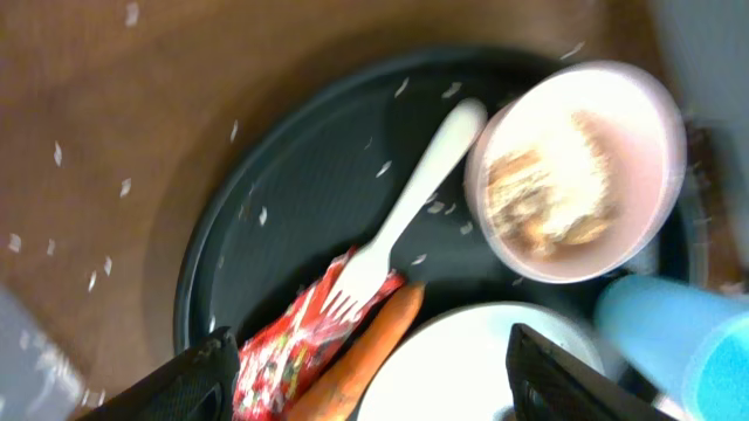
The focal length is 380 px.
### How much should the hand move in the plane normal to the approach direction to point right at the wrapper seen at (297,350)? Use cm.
4.9 centimeters left, then 11.6 centimeters down

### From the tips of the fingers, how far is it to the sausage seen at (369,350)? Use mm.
157 millimeters

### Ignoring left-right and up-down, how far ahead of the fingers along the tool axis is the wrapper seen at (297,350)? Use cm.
10.9 centimeters

